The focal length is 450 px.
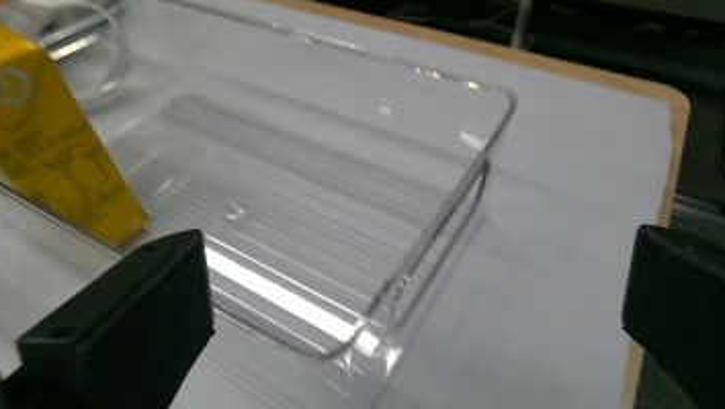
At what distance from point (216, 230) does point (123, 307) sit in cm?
20.4

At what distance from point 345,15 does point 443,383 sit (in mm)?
405

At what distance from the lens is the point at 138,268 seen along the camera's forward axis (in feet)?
0.239

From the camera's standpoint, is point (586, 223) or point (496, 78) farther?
point (496, 78)

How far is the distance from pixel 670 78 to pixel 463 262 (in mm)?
1791

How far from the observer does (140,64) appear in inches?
15.74

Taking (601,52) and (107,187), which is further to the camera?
(601,52)

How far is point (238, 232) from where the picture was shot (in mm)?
259

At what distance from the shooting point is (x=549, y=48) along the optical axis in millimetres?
1745

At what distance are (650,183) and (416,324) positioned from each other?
0.590 feet

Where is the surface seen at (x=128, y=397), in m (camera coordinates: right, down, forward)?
(-0.033, 0.027, 0.063)

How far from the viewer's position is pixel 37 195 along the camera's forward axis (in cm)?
19.8

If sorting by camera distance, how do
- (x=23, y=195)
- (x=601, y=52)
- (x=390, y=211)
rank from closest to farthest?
(x=23, y=195), (x=390, y=211), (x=601, y=52)

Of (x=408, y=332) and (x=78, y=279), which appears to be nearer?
(x=408, y=332)

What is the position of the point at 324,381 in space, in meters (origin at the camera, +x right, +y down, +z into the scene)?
(-0.016, 0.076, 0.189)

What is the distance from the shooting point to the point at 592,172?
27.6 cm

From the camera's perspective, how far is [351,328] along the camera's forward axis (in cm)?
21.2

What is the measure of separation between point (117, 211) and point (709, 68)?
2.058m

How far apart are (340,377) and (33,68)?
17.5 cm

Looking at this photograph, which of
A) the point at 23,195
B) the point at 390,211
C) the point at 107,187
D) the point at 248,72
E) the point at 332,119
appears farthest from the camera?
the point at 248,72

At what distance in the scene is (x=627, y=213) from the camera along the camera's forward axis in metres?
0.252

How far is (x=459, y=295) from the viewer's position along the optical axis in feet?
0.710

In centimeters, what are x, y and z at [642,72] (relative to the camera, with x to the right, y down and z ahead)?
(103.8, -49.0, 161.3)
